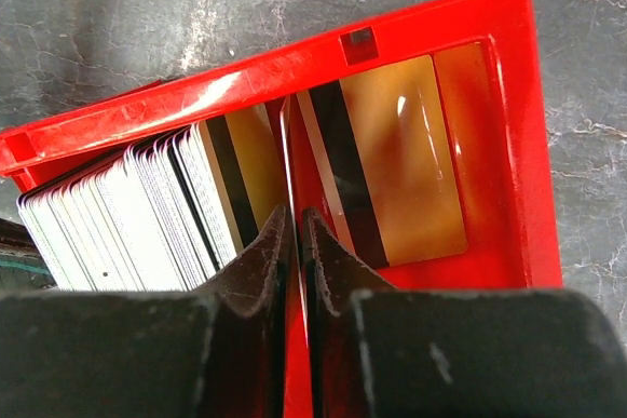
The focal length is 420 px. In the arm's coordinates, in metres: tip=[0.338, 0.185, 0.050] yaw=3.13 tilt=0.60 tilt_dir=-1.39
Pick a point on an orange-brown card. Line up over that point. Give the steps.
Orange-brown card: pixel (410, 153)
Spot straight below the gripper: (305, 183)
Error right in the picture ≈ 0.043 m
Error up in the picture ≈ 0.013 m
Picture right, in the arm's axes = (cos(yaw), sin(yaw)) = (cos(3.13), sin(3.13)) = (-1.000, 0.012)
Picture up, in the arm's axes = (-sin(yaw), cos(yaw)) = (-0.012, -1.000)
Move = error right × picture right + error up × picture up = 0.043 × (-1.000, 0.012) + 0.013 × (-0.012, -1.000) = (-0.043, -0.012) m
New position = tip + move = (0.338, 0.185) + (-0.043, -0.012) = (0.295, 0.173) m
Distance to move = √((-0.043)² + (-0.012)²) = 0.045 m
Lined up before moving (within 0.02 m)? 0.045 ≥ 0.02, so no
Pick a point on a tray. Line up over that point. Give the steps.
Tray: pixel (228, 86)
Spot straight below the gripper: (305, 183)
Error right in the picture ≈ -0.011 m
Error up in the picture ≈ 0.049 m
Picture right, in the arm's axes = (cos(yaw), sin(yaw)) = (cos(3.13), sin(3.13)) = (-1.000, 0.012)
Picture up, in the arm's axes = (-sin(yaw), cos(yaw)) = (-0.012, -1.000)
Move = error right × picture right + error up × picture up = -0.011 × (-1.000, 0.012) + 0.049 × (-0.012, -1.000) = (0.010, -0.049) m
New position = tip + move = (0.338, 0.185) + (0.010, -0.049) = (0.348, 0.136) m
Distance to move = √(0.010² + (-0.049)²) = 0.050 m
Lined up before moving (within 0.02 m)? 0.050 ≥ 0.02, so no
